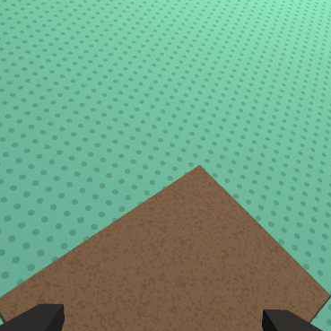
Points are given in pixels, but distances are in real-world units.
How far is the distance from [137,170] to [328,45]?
0.824 feet

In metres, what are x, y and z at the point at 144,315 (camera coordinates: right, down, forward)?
(-0.007, 0.051, 0.118)

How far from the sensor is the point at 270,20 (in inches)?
14.02

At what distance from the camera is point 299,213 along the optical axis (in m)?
0.225

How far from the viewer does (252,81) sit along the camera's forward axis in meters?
0.293

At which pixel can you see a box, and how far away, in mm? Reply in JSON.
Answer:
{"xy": [169, 296], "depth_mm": 123}

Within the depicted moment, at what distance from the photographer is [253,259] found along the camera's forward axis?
0.139m

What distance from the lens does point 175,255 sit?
0.133 metres

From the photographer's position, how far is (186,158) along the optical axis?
9.17 inches

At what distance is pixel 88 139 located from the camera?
226 mm

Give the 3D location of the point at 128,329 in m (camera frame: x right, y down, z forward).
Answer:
(-0.012, 0.055, 0.115)

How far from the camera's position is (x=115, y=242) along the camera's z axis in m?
0.131
